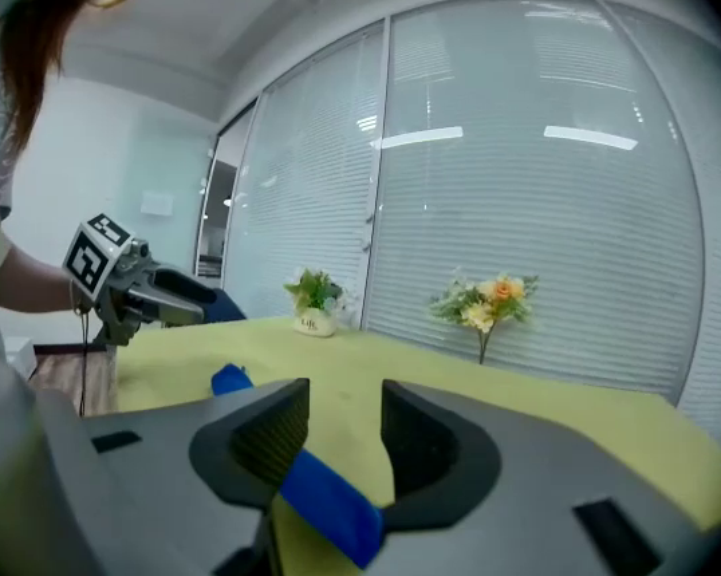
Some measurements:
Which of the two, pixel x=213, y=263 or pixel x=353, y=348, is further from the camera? pixel x=213, y=263
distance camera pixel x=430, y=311 ~49.2 cm
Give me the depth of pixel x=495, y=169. ~45.4 cm
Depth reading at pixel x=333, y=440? ~20.1 cm
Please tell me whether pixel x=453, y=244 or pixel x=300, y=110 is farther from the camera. pixel x=300, y=110
